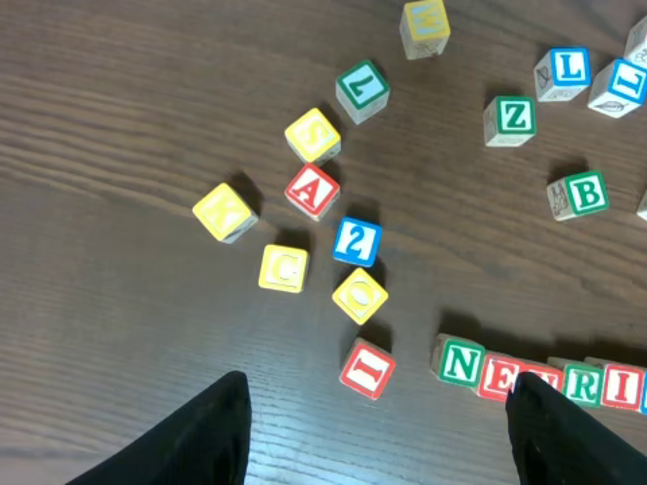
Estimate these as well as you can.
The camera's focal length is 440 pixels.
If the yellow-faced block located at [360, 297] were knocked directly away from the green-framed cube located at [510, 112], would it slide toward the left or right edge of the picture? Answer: Left.
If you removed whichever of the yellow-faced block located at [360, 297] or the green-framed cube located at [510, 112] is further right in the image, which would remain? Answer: The yellow-faced block.
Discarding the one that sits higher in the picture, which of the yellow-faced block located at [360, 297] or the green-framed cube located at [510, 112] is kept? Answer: The yellow-faced block.
